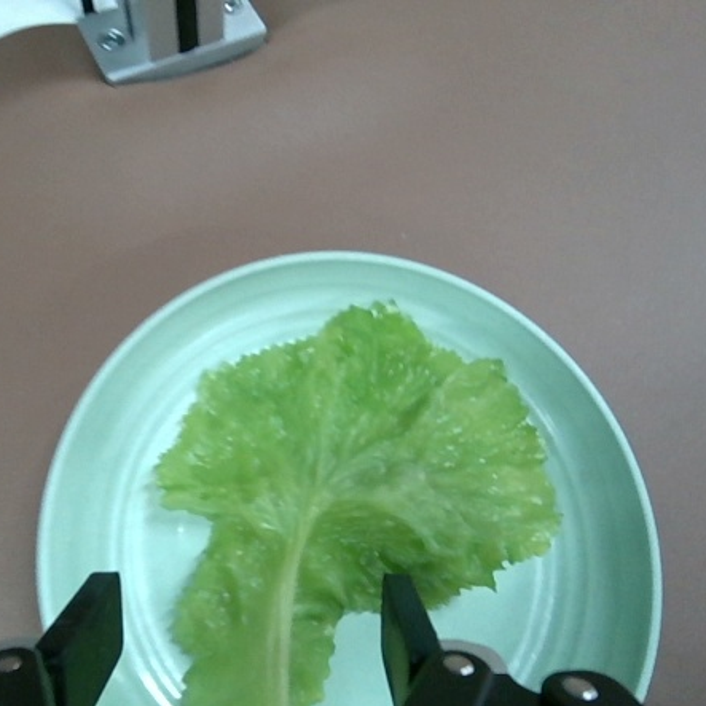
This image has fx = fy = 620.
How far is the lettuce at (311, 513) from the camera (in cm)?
20.6
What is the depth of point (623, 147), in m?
0.29
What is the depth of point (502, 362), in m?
0.21
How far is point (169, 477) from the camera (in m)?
0.21
